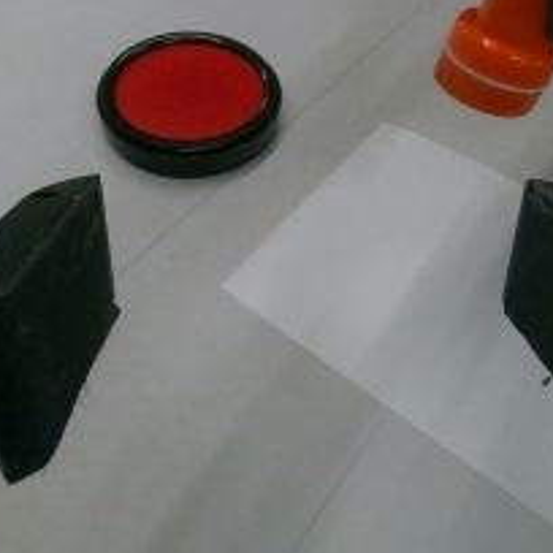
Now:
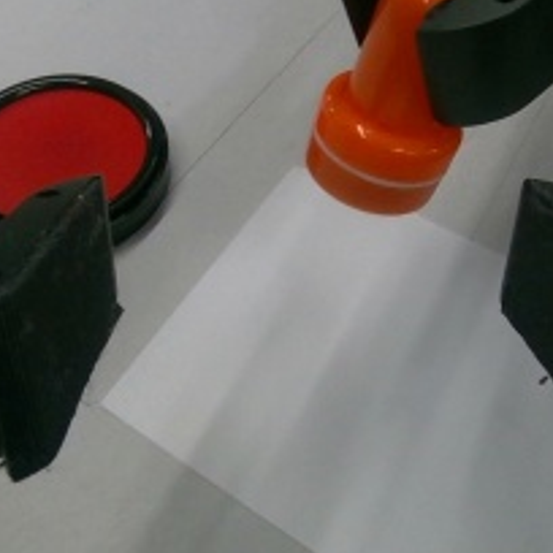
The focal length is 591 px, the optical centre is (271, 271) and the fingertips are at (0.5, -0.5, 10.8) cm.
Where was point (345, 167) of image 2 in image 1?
[472, 73]
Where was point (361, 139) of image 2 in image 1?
[487, 50]
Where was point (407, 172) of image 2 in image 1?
[519, 78]
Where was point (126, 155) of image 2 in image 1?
[246, 98]
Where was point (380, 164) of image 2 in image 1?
[500, 69]
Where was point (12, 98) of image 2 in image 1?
[155, 46]
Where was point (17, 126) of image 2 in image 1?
[158, 68]
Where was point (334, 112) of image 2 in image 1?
[466, 32]
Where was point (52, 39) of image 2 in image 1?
[182, 7]
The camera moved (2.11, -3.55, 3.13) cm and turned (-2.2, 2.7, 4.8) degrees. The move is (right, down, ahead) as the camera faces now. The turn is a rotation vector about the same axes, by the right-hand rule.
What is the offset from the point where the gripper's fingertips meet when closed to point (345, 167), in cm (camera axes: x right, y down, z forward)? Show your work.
Same point in image 1: (472, 73)
Lens distortion: small
Without the rotation = (472, 73) rotated by (2.2, -2.7, -4.8) degrees = (426, 35)
Parallax in y = 35 - 167 = -132 px
Pixels from centre = 35 - 271 = -236 px
Depth = (focal length * move down - pixels from centre * move ahead) / parallax = (591 * (-3.55) - (-236) * 3.13) / (-132) = (-2098.05 - (-738.68)) / (-132) = -1359.37 / (-132) = 10.3 cm
Right of the camera = (x - centre x) * depth / focal length = (345 - 271) * 10.3 / 591 = 1.3 cm
Down from the camera = (y - centre y) * depth / focal length = (167 - 271) * 10.3 / 591 = -1.8 cm
Offset = (right, down, depth) - fingertips = (1.3, -1.8, 10.3) - (0.5, -0.5, 10.8) = (0.8, -1.3, -0.5) cm
Is that point where the fingertips would close? maybe
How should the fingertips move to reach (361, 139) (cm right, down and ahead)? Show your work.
Same point in image 1: (487, 50)
Lens distortion: small
Without the rotation = (487, 50) rotated by (2.2, -2.7, -4.8) degrees = (439, 11)
Parallax in y = 11 - 139 = -128 px
Pixels from centre = 11 - 271 = -260 px
Depth = (focal length * move down - pixels from centre * move ahead) / parallax = (591 * (-3.55) - (-260) * 3.13) / (-128) = (-2098.05 - (-813.8)) / (-128) = -1284.25 / (-128) = 10.0 cm
Right of the camera = (x - centre x) * depth / focal length = (361 - 271) * 10.0 / 591 = 1.5 cm
Down from the camera = (y - centre y) * depth / focal length = (139 - 271) * 10.0 / 591 = -2.2 cm
Offset = (right, down, depth) - fingertips = (1.5, -2.2, 10.0) - (0.5, -0.5, 10.8) = (1.0, -1.7, -0.8) cm
Is that point where the fingertips would close? no
